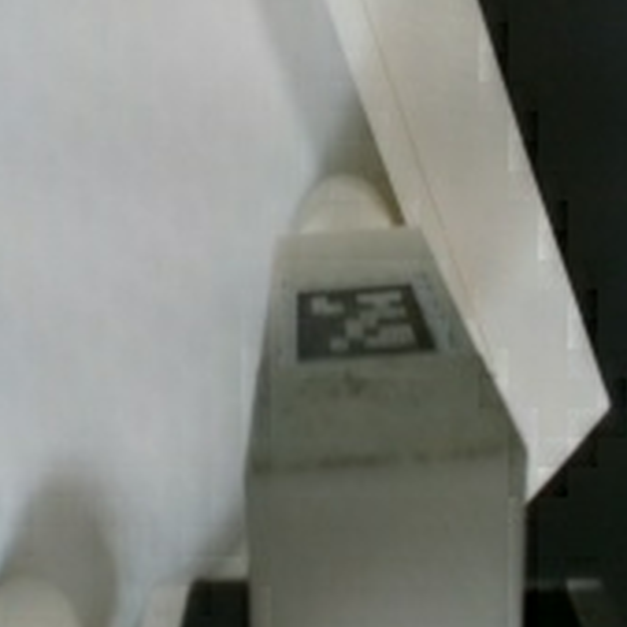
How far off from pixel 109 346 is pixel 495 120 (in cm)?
10.8

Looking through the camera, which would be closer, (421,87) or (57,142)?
(421,87)

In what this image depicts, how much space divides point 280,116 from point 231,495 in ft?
0.209

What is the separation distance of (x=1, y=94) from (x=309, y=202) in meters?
0.081

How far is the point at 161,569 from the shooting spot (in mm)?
177

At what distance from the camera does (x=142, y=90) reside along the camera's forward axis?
0.155m

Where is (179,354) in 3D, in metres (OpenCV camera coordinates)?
(-0.038, 0.006, 0.167)

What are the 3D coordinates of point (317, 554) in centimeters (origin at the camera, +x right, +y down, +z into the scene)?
(0.0, 1.5, 6.5)

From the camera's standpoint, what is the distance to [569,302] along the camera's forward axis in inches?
5.38

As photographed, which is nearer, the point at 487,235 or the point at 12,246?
the point at 487,235

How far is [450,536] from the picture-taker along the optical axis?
6.5 centimetres

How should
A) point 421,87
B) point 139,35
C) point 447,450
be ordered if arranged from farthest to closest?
1. point 139,35
2. point 421,87
3. point 447,450

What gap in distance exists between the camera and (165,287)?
164 millimetres

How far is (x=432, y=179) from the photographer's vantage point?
0.133 m

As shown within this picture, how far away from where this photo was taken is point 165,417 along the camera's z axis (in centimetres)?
17.0

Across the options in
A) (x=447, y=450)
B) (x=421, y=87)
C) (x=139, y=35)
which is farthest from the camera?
(x=139, y=35)

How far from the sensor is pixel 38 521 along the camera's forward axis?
0.575 feet

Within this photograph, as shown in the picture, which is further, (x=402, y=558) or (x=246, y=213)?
(x=246, y=213)

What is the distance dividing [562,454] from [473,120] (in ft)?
0.171

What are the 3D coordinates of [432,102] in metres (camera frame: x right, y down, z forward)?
(0.026, -0.027, 0.130)

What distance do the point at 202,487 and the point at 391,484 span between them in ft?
0.387

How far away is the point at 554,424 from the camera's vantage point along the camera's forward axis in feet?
0.464
